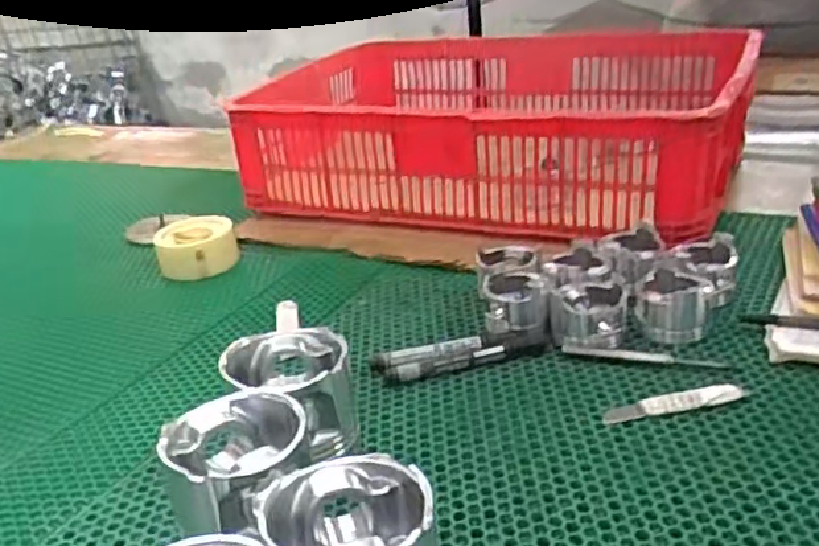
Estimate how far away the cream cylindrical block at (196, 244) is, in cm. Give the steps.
Edge pixels: (153, 247), (239, 247)
Physical span ≈ 10.5 cm
Span in pixels = 239 − 153 = 86 px
Focal length ≈ 810 px
Depth = focal length × physical span / span in pixels = 810 × 10.5 / 86 = 98.9 cm
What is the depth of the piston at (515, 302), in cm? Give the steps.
Edge pixels: (483, 302), (548, 302)
Physical span ≈ 6.0 cm
Span in pixels = 548 − 483 = 65 px
Depth = focal length × physical span / span in pixels = 810 × 6.0 / 65 = 74.8 cm
